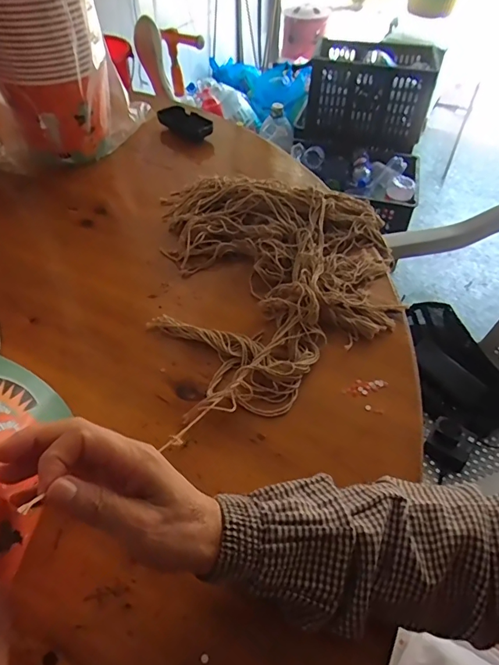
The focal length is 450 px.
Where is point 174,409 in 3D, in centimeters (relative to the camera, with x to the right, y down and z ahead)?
(-7.2, 7.4, 43.5)

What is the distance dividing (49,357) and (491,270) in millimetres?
1711

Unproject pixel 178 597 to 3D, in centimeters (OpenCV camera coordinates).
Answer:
(-5.2, 19.4, 32.9)

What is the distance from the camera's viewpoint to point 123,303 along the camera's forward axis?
1.726ft

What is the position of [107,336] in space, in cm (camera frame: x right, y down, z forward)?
(-15.5, 0.5, 49.2)

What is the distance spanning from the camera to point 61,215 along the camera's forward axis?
63.5 cm

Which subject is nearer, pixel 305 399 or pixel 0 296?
pixel 305 399

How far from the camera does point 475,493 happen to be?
325 mm

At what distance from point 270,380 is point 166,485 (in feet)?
0.683

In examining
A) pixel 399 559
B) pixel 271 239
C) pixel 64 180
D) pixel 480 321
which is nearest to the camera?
pixel 399 559

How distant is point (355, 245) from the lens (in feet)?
1.919

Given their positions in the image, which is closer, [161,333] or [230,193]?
[161,333]

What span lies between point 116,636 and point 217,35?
272.4cm

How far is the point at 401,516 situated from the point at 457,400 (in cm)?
65.1

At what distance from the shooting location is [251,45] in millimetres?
2467

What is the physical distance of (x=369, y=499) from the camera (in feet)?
1.021

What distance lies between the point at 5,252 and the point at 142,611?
0.467 metres

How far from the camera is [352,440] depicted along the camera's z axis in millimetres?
415

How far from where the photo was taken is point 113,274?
55.7 centimetres

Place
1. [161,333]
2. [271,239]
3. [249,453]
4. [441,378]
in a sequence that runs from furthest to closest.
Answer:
[441,378] → [271,239] → [161,333] → [249,453]

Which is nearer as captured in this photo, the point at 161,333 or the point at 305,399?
the point at 305,399

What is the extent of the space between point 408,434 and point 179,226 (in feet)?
1.270

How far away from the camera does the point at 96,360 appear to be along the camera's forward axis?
474mm
